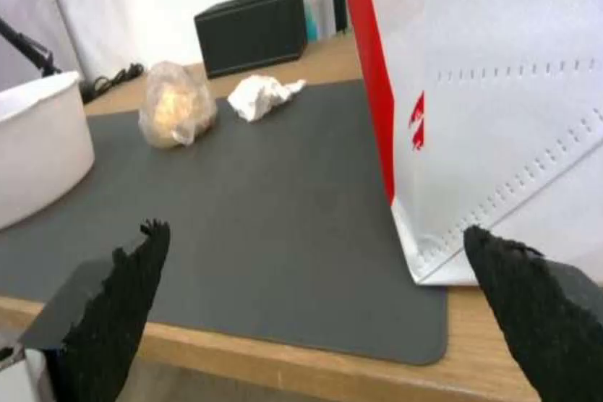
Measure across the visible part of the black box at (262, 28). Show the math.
Actual size ≈ 21.3 cm
Edges: (199, 43), (304, 19)
Size in pixels = √((304 − 199)² + (43 − 19)²) = 108 px
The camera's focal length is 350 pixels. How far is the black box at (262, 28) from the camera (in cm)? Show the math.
Depth = focal length × actual size / size in pixels = 350 × 21.3 / 108 = 69.0 cm
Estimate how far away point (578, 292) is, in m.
0.081
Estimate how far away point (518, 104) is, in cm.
15.9
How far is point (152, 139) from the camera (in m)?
0.488
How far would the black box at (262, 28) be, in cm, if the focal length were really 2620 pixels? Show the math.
Depth = focal length × actual size / size in pixels = 2620 × 21.3 / 108 = 516.7 cm
